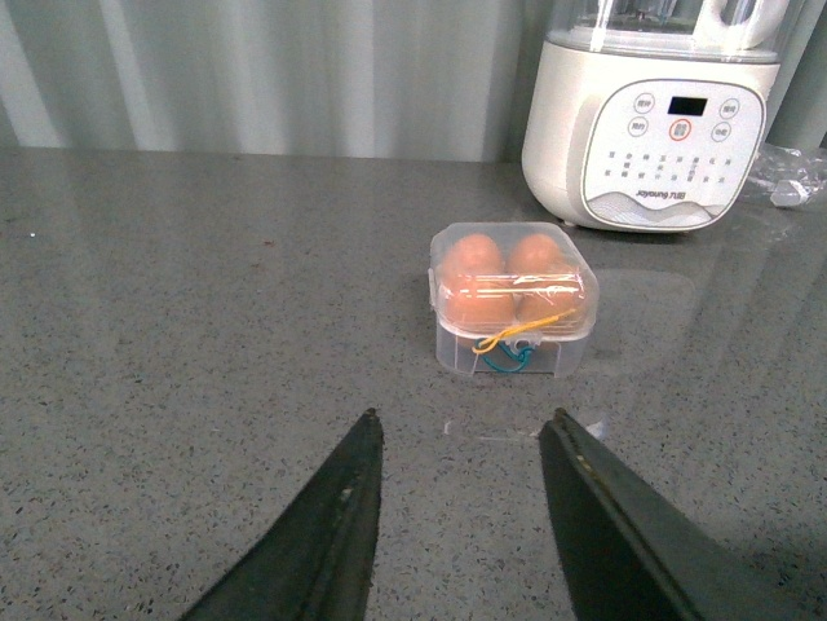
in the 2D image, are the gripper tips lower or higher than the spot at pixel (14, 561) higher
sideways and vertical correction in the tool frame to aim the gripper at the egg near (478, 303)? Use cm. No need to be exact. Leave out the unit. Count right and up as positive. [3, -7]
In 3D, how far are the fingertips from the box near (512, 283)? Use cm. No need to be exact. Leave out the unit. 21
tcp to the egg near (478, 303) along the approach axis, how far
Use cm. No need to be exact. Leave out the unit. 19
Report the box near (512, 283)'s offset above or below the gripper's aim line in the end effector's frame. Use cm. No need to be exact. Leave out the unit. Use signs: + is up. -6
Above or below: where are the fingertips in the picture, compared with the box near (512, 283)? below
